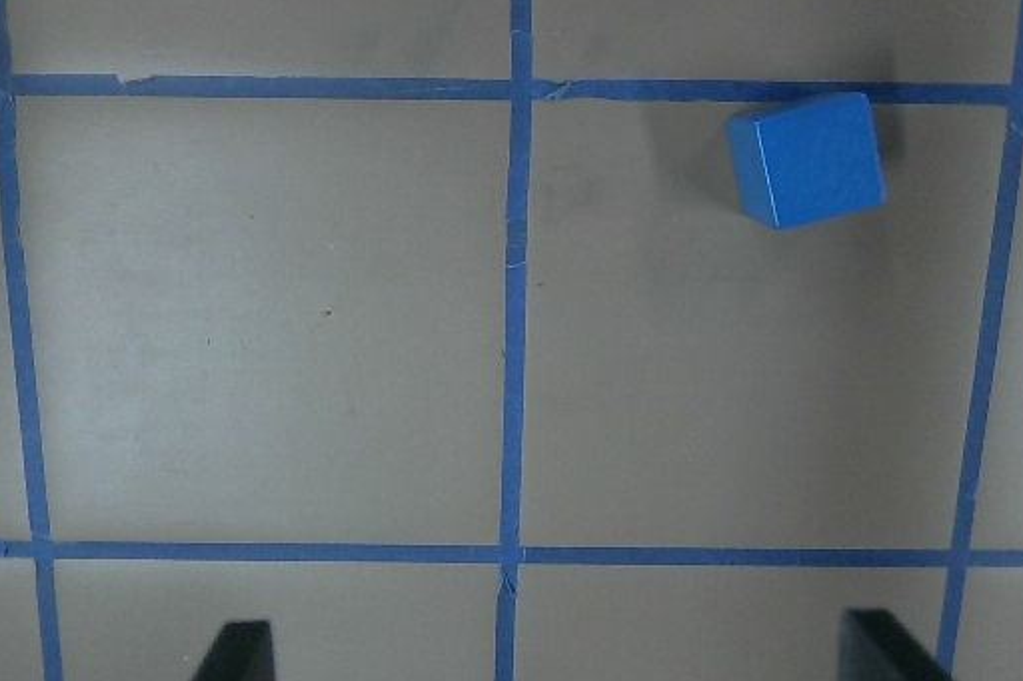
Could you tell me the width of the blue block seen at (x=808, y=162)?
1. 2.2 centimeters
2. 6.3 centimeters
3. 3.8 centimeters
2

